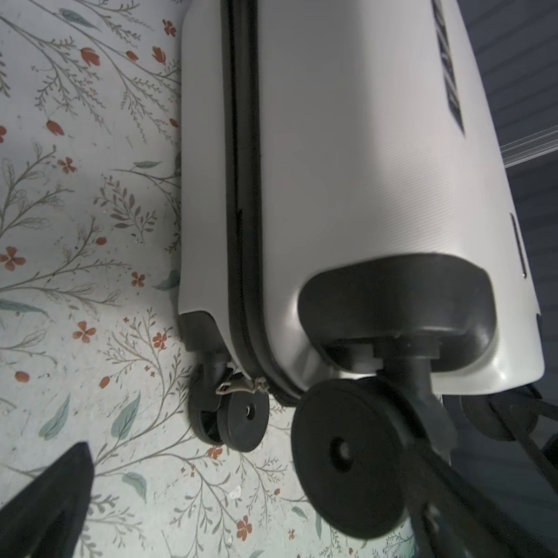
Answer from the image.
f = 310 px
[request] Would a coin placed midway between the black wheel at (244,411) and the luggage be on the right of the luggage in the photo?
[reply] no
[request] From the camera's view, does putting your hand on the left side of the black wheel and pushing move the black wheel toward the luggage?
[reply] yes
[request] In a re-render with exponential distance fog, which would show stronger contrast, the luggage or the black wheel?
[reply] the luggage
[request] Turn the image a quarter turn anticlockwise: which of the luggage or the black wheel is then nearer the left-hand edge?
[reply] the luggage
